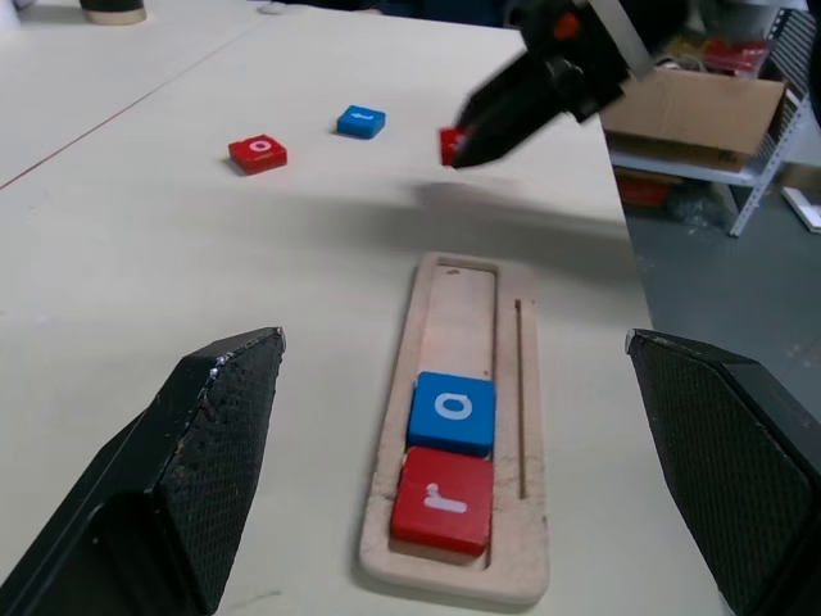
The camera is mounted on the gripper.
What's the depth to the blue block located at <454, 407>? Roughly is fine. About 20 cm.
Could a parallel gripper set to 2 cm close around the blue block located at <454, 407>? Nope.
